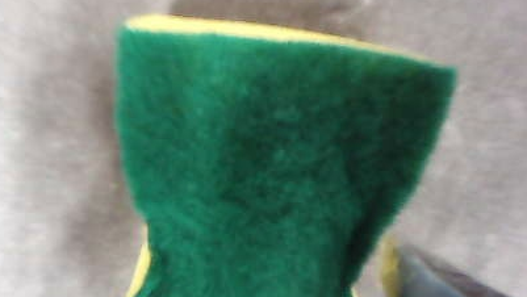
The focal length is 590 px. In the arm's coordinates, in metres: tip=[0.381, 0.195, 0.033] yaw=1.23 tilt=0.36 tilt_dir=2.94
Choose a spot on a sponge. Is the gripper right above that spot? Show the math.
Sponge: at (271, 220)
Where the gripper would land: (182, 252)
Error right in the image ≈ 0.019 m
Error up in the image ≈ 0.010 m
Image right, in the arm's axes = (cos(yaw), sin(yaw)) = (cos(1.23), sin(1.23)) = (0.334, 0.942)
Image up, in the arm's axes = (-sin(yaw), cos(yaw)) = (-0.942, 0.334)
Move = error right × image right + error up × image up = 0.019 × (0.334, 0.942) + 0.010 × (-0.942, 0.334) = (-0.003, 0.021) m
New position = tip + move = (0.381, 0.195) + (-0.003, 0.021) = (0.378, 0.216) m
Distance to move = √((-0.003)² + 0.021²) = 0.021 m
Lined up (within 0.02 m)? 0.021 ≥ 0.02, so no
